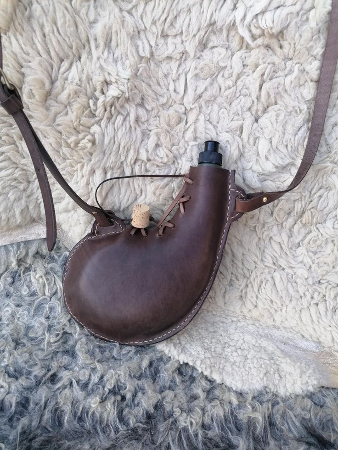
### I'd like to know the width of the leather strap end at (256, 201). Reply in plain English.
I'd say 0.7in.

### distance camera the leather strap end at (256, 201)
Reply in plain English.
That's 14.4in.

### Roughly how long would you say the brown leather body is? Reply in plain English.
close to 9.7in

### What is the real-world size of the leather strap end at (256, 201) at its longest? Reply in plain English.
That's around 2.3in.

